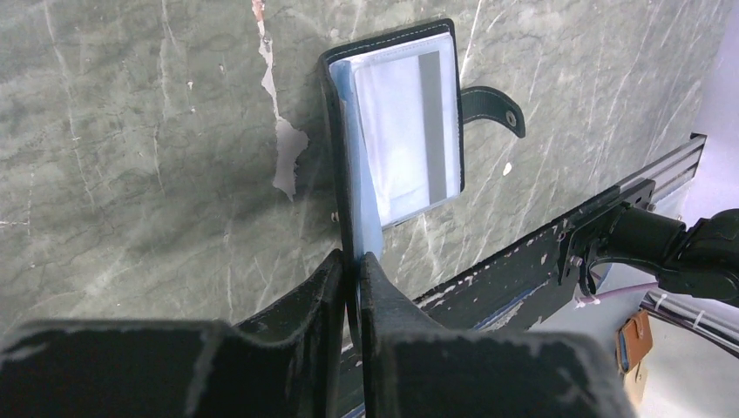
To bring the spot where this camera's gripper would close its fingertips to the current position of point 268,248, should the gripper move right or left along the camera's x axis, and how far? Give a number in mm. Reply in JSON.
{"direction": "left", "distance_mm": 43}

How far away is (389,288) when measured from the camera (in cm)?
10.1

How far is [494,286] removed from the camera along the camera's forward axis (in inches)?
12.94

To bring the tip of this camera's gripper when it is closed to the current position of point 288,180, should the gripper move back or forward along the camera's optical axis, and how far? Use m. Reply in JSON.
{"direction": "forward", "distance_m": 0.029}

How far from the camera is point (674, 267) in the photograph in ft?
1.154

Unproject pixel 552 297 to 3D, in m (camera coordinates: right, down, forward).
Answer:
(0.198, 0.093, 0.405)

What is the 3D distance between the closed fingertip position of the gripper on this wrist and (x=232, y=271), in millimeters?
65

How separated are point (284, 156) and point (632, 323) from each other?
703mm

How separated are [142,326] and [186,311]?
0.504 ft

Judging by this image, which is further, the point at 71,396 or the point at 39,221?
the point at 39,221

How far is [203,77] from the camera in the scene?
5.59 inches

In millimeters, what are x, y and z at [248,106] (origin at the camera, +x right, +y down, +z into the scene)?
(-50, -43, 156)

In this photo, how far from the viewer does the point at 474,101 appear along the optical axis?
0.230m

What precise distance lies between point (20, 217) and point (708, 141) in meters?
0.777

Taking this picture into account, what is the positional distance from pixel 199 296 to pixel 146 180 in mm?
59

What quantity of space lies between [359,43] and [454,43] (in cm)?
5.3

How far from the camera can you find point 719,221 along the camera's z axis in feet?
1.142

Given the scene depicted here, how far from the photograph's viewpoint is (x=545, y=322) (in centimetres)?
42.0

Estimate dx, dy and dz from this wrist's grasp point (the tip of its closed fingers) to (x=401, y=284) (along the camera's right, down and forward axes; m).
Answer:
(0.028, 0.032, 0.104)

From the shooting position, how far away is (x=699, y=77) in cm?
46.7

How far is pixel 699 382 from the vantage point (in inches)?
33.40

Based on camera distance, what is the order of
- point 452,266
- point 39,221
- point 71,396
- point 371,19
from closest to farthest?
point 71,396 < point 39,221 < point 371,19 < point 452,266

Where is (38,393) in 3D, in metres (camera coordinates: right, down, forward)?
(-0.027, 0.015, 0.031)

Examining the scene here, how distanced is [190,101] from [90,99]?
31 mm

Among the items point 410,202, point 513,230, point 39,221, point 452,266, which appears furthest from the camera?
point 513,230

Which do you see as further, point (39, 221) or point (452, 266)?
point (452, 266)

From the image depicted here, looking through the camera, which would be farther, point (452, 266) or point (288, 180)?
point (452, 266)
